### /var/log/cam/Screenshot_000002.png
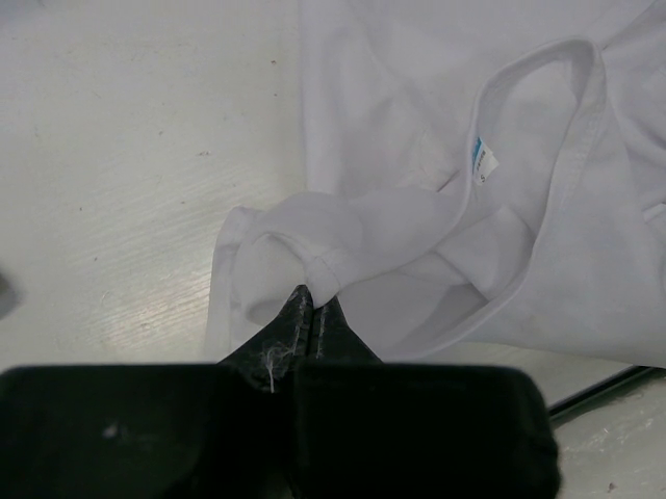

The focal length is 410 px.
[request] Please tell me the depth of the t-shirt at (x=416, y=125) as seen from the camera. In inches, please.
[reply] Roughly 11 inches.
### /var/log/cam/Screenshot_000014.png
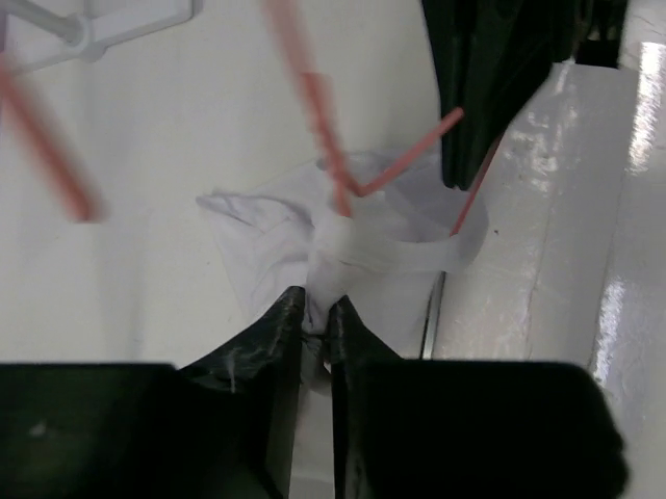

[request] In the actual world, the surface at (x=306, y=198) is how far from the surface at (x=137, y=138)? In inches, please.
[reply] Roughly 10 inches.
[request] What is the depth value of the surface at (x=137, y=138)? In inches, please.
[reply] Roughly 22 inches.
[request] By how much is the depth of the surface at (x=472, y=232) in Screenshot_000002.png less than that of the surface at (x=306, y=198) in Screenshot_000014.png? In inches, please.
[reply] 9 inches.
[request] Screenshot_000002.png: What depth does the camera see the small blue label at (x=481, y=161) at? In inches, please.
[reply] Roughly 10 inches.
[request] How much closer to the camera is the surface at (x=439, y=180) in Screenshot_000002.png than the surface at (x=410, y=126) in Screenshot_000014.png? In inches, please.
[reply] 7 inches.
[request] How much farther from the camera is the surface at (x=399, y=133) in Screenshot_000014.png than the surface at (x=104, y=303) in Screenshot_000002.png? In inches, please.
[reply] 8 inches.
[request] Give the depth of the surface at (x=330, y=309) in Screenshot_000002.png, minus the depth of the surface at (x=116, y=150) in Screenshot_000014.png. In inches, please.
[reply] -18 inches.
